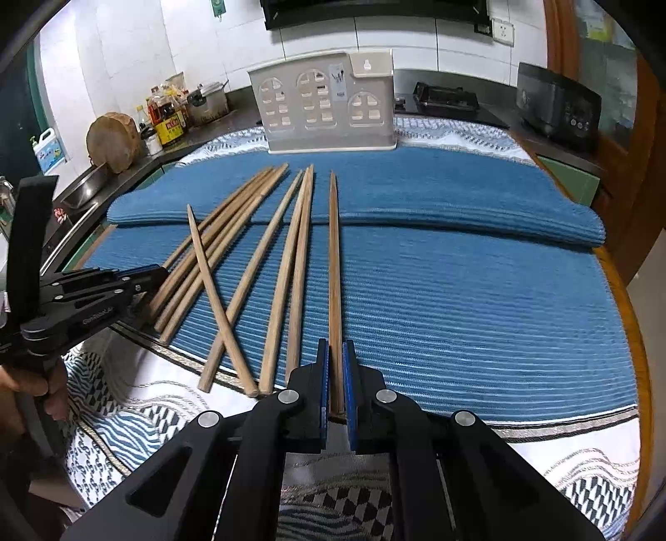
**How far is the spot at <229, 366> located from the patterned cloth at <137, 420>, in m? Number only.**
0.085

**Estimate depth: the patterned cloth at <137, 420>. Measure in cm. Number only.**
11.8

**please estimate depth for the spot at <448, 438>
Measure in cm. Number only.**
6.0

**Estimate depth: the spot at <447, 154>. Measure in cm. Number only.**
28.3

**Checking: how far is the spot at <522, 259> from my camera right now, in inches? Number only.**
6.4

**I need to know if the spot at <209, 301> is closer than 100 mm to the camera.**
No

